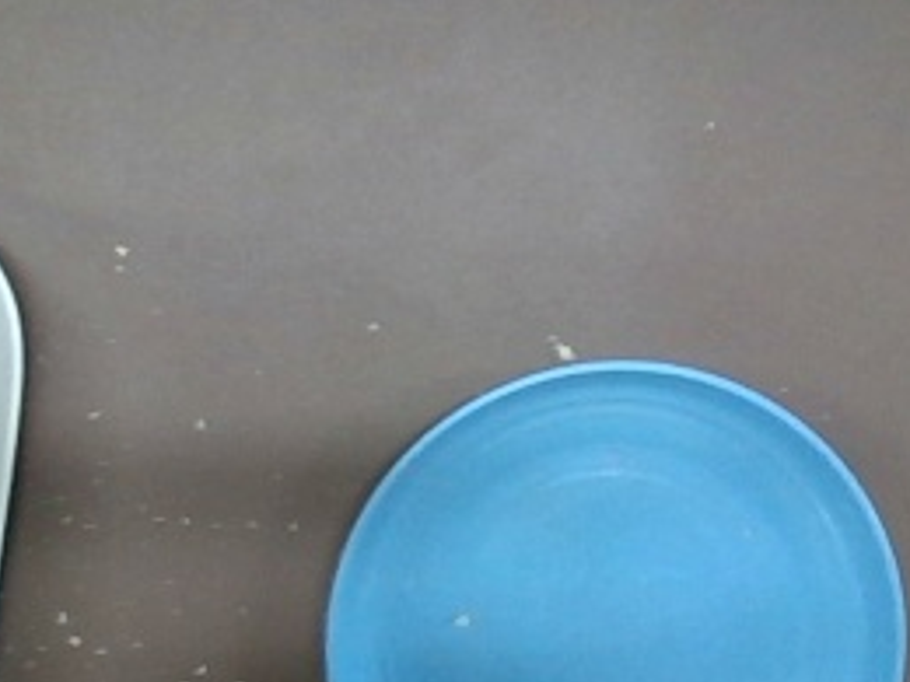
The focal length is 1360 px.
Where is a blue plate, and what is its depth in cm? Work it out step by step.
Position in the image: (614, 641)
Endpoints: (327, 643), (904, 643)
Apparent size = 904 - 327 = 577 px
Physical size ≈ 19.7 cm
Depth = focal length * physical size / apparent size = 1360 * 19.7 / 577 = 46.4 cm
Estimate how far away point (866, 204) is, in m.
0.475
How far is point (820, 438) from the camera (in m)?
0.456
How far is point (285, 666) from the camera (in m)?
0.483
